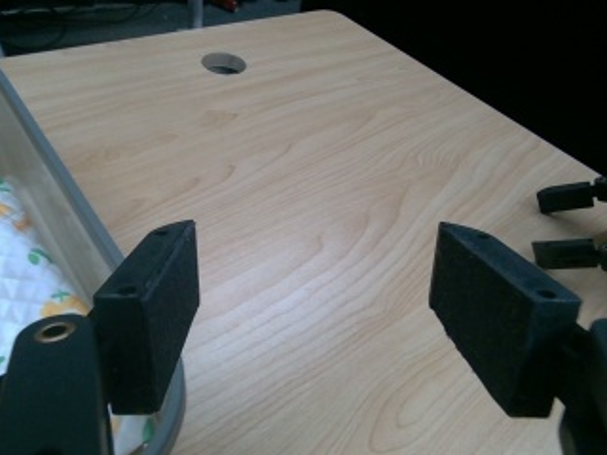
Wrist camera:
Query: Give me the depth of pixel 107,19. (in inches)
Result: 69.3 in
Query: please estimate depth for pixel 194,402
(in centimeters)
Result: 21.5 cm
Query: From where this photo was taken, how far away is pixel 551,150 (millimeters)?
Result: 470 mm
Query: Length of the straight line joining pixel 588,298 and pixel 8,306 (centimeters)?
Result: 38.9 cm
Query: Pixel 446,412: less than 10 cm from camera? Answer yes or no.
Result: no
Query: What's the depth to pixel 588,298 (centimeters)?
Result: 32.8 cm
